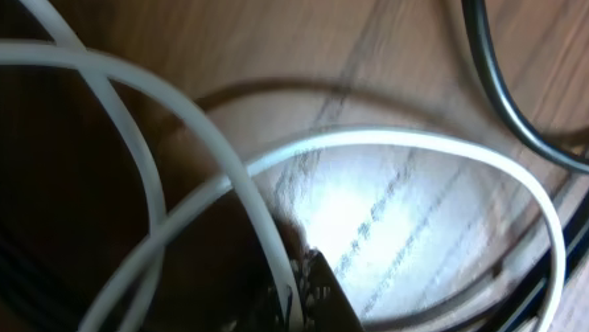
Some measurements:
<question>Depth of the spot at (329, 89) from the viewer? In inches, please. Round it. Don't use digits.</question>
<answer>Three inches.</answer>
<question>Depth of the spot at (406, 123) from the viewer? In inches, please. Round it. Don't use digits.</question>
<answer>Four inches.</answer>
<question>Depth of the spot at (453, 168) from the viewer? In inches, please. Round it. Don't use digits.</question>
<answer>Four inches.</answer>
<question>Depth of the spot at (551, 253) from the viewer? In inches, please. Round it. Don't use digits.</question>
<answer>Five inches.</answer>
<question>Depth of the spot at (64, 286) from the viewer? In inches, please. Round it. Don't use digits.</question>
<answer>Three inches.</answer>
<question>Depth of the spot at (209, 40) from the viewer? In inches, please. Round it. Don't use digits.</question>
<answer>Three inches.</answer>
